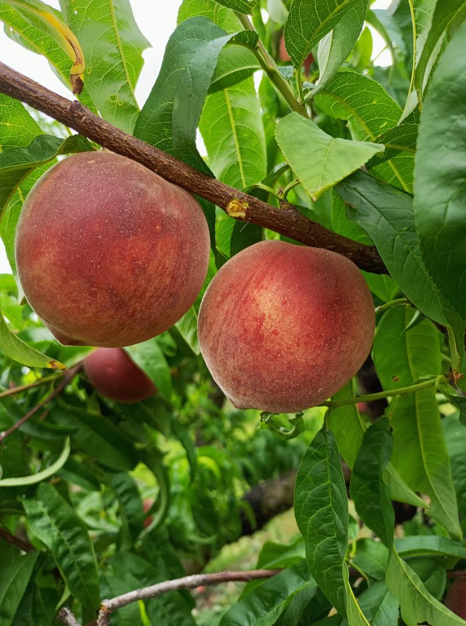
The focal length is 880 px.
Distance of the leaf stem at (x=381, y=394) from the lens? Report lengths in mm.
Somewhere near 371 millimetres.
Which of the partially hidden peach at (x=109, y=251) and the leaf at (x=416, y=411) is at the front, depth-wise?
The partially hidden peach is closest.
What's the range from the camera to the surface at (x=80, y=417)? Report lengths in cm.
That's 53.6 centimetres.
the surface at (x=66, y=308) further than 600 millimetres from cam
nope
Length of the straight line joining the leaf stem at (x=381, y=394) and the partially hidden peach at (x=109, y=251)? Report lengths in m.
0.135 metres or so.
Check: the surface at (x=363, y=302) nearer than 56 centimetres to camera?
yep
